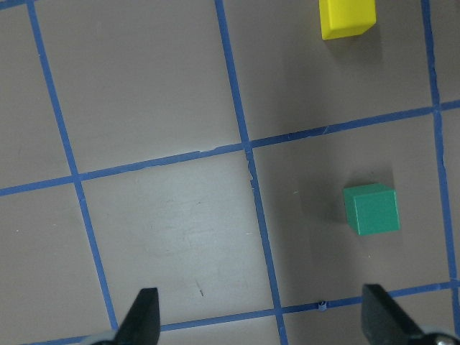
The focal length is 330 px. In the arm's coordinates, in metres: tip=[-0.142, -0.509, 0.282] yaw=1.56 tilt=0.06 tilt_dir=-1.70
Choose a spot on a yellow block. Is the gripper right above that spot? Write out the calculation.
Yellow block: pixel (346, 18)
Going straight down, the gripper lands at: (255, 193)
Error right in the picture ≈ 0.100 m
Error up in the picture ≈ 0.200 m
Picture right, in the arm's axes = (cos(yaw), sin(yaw)) = (cos(1.56), sin(1.56)) = (0.011, 1.000)
Picture up, in the arm's axes = (-sin(yaw), cos(yaw)) = (-1.000, 0.011)
Move = error right · picture right + error up · picture up = 0.100 · (0.011, 1.000) + 0.200 · (-1.000, 0.011) = (-0.199, 0.102) m
Target = tip + move = (-0.142, -0.509) + (-0.199, 0.102) = (-0.341, -0.407) m
Distance to move = √((-0.199)² + 0.102²) = 0.224 m
Lined up (within 0.02 m)? 0.224 ≥ 0.02, so no
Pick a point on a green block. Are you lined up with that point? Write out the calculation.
Green block: pixel (371, 204)
Going straight down, the gripper lands at: (255, 193)
Error right in the picture ≈ 0.135 m
Error up in the picture ≈ -0.007 m
Picture right, in the arm's axes = (cos(yaw), sin(yaw)) = (cos(1.56), sin(1.56)) = (0.011, 1.000)
Picture up, in the arm's axes = (-sin(yaw), cos(yaw)) = (-1.000, 0.011)
Move = error right · picture right + error up · picture up = 0.135 · (0.011, 1.000) + (-0.007) · (-1.000, 0.011) = (0.008, 0.135) m
Target = tip + move = (-0.142, -0.509) + (0.008, 0.135) = (-0.134, -0.374) m
Distance to move = √(0.008² + 0.135²) = 0.135 m
Lined up (within 0.02 m)? 0.135 ≥ 0.02, so no
